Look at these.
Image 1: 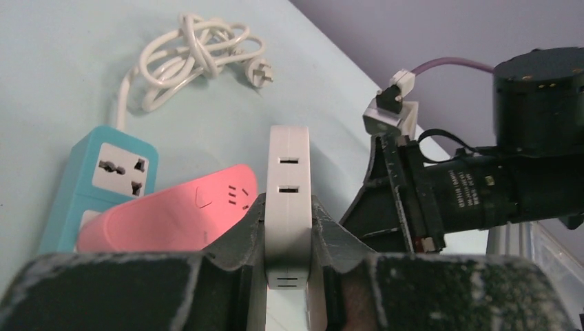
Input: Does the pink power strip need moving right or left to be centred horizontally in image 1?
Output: right
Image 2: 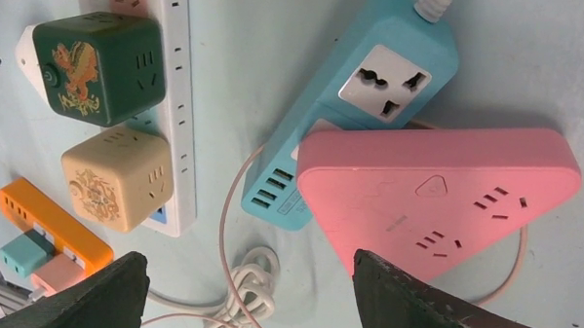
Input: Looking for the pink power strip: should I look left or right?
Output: right
